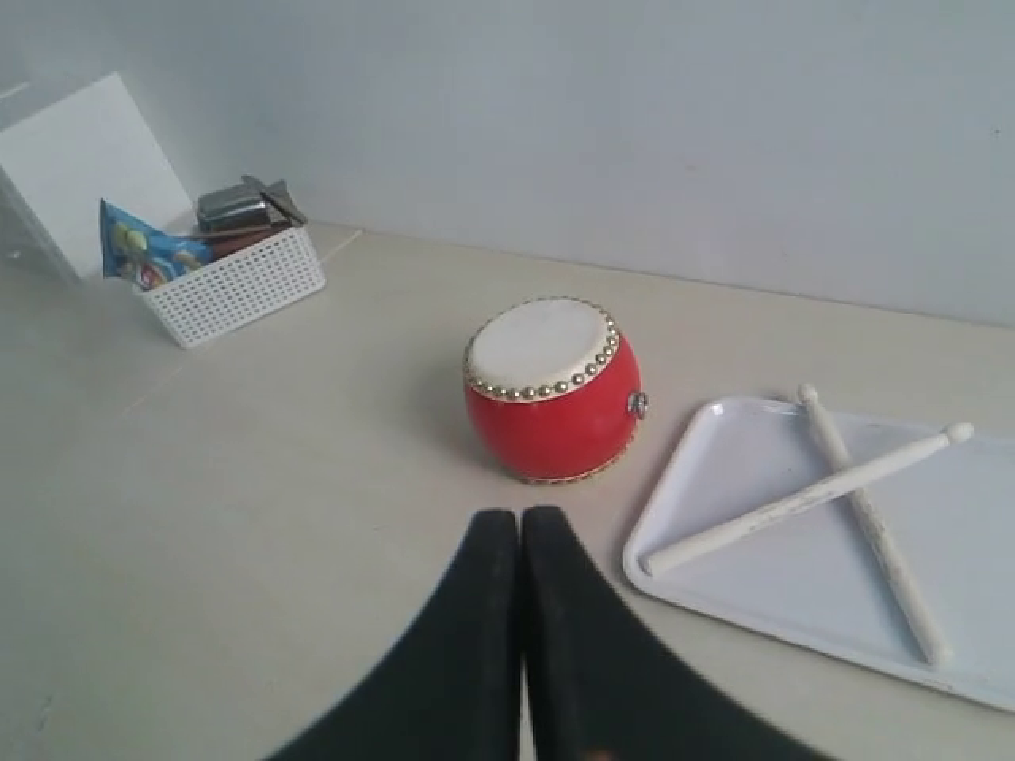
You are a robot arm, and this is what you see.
With the camera at the origin and axes x right, y up, z backward, what are the coordinates of the drumstick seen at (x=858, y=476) in centimetres?
(23.5, -8.4, -52.2)
Estimate the offset from the camera to the drum in centimetres, expressed along x right, y up, z backward.
(3.7, -3.5, -56.7)
